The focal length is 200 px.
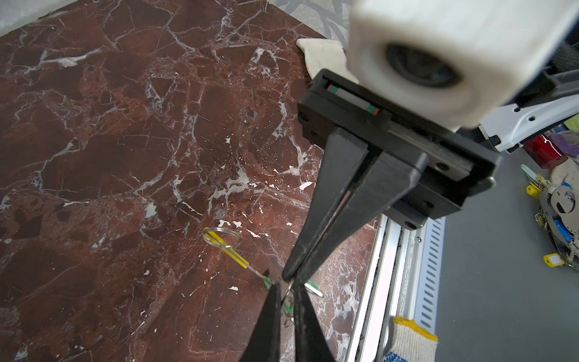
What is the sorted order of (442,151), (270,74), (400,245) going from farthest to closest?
(270,74), (400,245), (442,151)

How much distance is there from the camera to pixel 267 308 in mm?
76

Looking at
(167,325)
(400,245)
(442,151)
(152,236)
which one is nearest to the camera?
(442,151)

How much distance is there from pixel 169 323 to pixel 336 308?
22.7 centimetres

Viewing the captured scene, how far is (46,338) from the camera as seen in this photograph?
0.729 feet

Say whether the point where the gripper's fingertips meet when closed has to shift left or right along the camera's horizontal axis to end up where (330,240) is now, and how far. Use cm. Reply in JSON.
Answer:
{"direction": "right", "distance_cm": 2.2}

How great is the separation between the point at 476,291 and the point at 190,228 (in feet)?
1.667

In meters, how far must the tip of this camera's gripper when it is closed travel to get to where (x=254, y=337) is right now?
0.031

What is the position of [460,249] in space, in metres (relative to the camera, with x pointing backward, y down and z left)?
(-0.394, 0.126, -0.335)

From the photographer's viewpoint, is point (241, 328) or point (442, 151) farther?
point (241, 328)

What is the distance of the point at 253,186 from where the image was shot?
13.52 inches

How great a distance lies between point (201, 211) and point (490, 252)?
0.558 m

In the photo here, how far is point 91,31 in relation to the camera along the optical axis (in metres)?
0.378

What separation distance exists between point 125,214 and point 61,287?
9.6cm

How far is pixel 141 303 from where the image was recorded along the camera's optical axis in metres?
0.252

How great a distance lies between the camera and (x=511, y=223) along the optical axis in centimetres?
45.1

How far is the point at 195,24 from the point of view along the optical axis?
45.0 cm

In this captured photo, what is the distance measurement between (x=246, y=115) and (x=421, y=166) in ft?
1.144

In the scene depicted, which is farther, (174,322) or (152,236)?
(152,236)

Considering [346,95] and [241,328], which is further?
[241,328]

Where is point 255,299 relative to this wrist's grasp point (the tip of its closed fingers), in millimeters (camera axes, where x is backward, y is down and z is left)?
(-189, 105, 45)

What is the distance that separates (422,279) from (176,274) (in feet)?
1.287

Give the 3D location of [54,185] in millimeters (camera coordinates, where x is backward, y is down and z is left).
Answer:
(-276, 7, 318)

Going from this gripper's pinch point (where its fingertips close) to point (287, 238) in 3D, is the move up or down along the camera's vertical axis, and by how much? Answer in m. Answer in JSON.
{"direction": "down", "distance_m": 0.037}

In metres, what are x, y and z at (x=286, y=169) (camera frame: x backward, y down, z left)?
(-0.370, -0.019, 0.003)

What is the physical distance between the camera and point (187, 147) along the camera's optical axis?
13.41 inches

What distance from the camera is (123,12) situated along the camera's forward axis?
1.354ft
